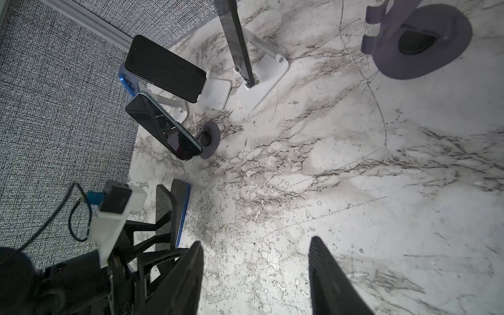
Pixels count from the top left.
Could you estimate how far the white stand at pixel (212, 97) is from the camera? 42.6 cm.
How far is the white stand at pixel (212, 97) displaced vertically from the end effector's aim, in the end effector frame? 0.4 cm up.
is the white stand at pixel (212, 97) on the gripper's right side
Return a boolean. False
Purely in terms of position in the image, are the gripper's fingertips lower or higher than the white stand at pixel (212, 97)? Lower.
